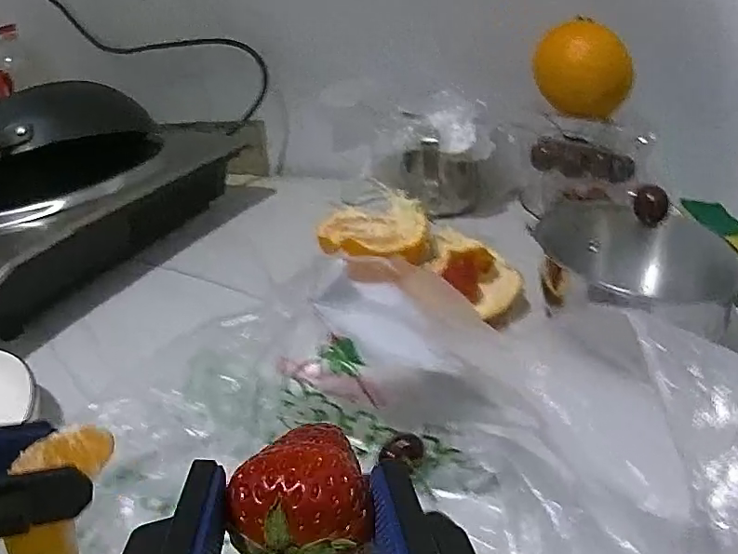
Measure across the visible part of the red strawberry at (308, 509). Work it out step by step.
Physical span ≈ 3.1 cm
Edges: (235, 547), (365, 480)
Apparent span = √((365 − 235)² + (547 − 480)²) = 146 px
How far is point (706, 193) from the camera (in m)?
0.523
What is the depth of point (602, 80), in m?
0.403
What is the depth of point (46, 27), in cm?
79.3
